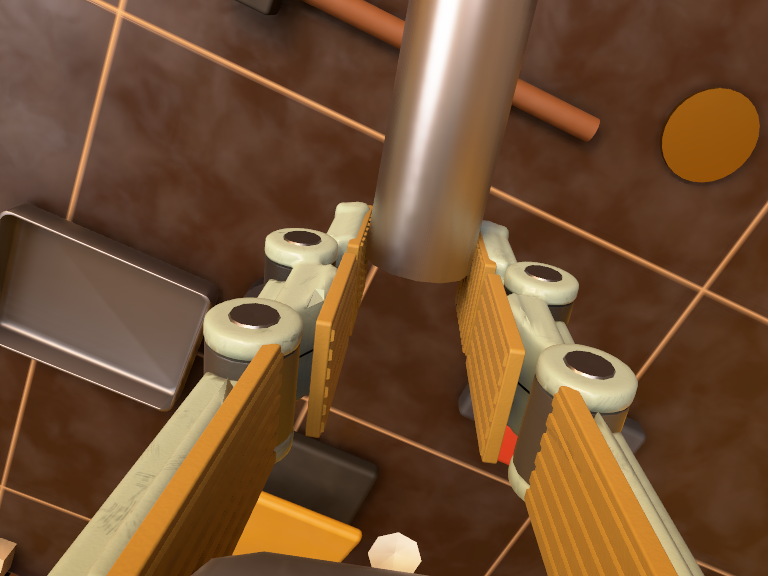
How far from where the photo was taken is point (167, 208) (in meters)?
0.512

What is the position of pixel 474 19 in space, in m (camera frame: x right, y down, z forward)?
(0.024, -0.070, 0.162)

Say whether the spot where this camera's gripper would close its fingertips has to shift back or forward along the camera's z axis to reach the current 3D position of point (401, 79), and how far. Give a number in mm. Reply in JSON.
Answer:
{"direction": "back", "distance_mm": 27}

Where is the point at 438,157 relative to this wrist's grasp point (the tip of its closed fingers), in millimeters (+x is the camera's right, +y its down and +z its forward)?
(5, -35, -28)

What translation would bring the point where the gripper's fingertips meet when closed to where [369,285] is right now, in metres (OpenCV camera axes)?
(-0.023, 0.000, 0.323)

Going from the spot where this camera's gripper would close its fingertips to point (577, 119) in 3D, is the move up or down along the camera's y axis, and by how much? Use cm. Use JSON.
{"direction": "up", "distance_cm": 11.8}

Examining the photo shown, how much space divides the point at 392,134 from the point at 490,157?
0.030 meters

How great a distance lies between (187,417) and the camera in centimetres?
11.4

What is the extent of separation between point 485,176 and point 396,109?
0.033 metres

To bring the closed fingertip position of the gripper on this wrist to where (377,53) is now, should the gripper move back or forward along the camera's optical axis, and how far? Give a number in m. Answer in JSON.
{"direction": "forward", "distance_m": 0.247}

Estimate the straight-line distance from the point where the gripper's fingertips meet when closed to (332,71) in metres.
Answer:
0.302

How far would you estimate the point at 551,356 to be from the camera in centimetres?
13.4

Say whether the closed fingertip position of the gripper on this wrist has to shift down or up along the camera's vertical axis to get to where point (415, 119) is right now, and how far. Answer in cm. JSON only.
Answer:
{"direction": "up", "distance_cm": 4.5}

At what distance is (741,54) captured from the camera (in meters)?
0.436

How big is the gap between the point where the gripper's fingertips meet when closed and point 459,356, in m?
0.355

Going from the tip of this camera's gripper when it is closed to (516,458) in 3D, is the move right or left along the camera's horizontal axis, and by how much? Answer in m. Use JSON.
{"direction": "right", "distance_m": 0.020}

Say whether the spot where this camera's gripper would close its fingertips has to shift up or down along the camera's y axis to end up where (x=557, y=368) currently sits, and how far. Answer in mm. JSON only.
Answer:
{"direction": "down", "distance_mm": 19}

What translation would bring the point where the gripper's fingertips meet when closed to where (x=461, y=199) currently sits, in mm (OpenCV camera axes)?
(13, -24, -22)

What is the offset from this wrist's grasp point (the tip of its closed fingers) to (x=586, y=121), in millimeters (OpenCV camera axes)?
(135, -117, 240)

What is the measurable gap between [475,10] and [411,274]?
2.99 inches
